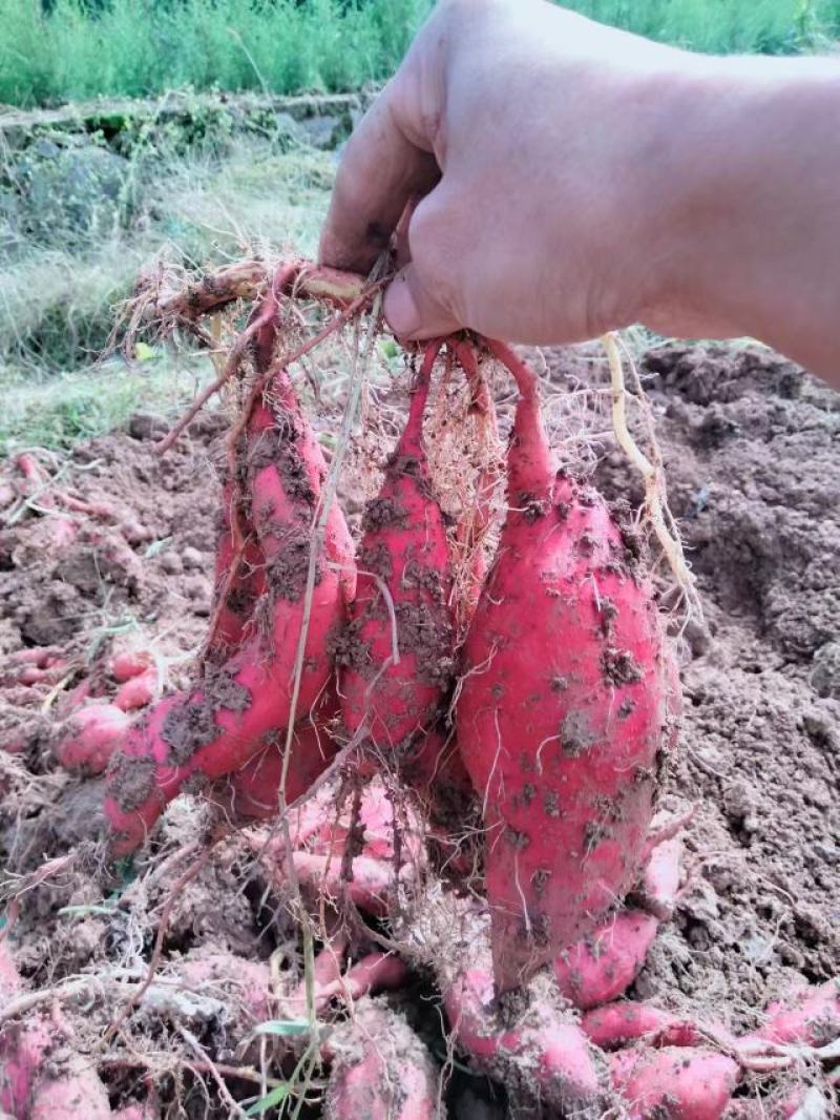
Judging by depth only, is the elongated sweet potato located at (559, 707) nearer to the viewer than the thin white root located at (649, 478)? Yes or no?
Yes.
Judging by depth only, is the spot at (425, 105) nearer to the viewer than the spot at (819, 893)? Yes or no?
Yes.
Judging by depth only, is the spot at (692, 113) nearer to the viewer than the spot at (799, 840)? Yes or no?
Yes.
